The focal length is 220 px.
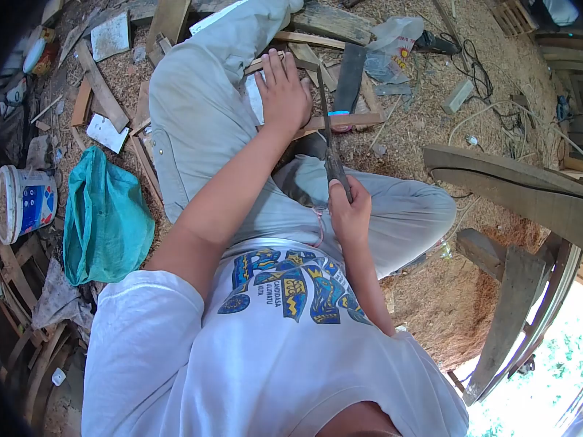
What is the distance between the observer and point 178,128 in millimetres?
296

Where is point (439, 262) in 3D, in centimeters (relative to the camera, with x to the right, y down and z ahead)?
(70.7, 20.7, 88.7)

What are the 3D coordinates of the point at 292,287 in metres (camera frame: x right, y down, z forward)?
(0.001, 0.073, 0.231)

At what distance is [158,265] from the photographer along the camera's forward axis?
0.637 ft

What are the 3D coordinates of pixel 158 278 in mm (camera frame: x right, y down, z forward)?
(-123, 53, 174)

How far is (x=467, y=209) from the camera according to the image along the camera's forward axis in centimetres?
75.8

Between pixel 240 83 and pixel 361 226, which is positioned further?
pixel 240 83

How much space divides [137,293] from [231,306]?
0.294 feet

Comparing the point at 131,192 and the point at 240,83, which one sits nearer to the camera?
the point at 240,83

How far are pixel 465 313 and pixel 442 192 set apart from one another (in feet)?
3.68

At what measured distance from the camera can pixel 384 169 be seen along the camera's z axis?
71.8cm

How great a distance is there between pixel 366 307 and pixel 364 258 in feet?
0.30

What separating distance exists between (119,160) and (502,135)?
1.63 metres

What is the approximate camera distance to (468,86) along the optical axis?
515 millimetres

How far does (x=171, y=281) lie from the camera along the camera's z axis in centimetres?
18.0

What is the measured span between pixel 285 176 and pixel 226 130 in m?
0.29

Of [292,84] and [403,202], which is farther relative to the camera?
[403,202]

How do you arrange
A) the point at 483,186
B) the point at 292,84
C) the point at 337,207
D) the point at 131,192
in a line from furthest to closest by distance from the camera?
the point at 131,192, the point at 483,186, the point at 292,84, the point at 337,207

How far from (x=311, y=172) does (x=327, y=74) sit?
1.092ft

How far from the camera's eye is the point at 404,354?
19.9cm

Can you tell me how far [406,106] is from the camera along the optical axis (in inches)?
24.42

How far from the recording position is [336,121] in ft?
1.34

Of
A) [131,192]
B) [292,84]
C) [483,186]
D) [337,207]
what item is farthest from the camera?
[131,192]
